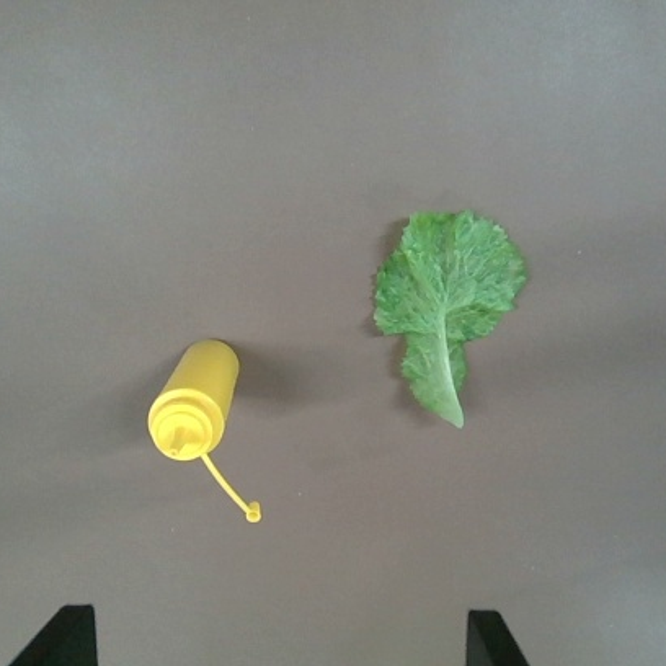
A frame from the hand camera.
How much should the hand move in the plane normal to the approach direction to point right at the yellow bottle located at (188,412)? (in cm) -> left: 7.3 centimeters, up: 2.3 centimeters
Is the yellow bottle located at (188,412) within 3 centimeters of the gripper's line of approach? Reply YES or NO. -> NO
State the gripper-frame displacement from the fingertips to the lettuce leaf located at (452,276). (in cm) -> right: 11.2 centimeters, up: 11.3 centimeters, forward: 34.8 centimeters
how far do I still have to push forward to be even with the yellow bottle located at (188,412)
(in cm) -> 22.7 centimeters
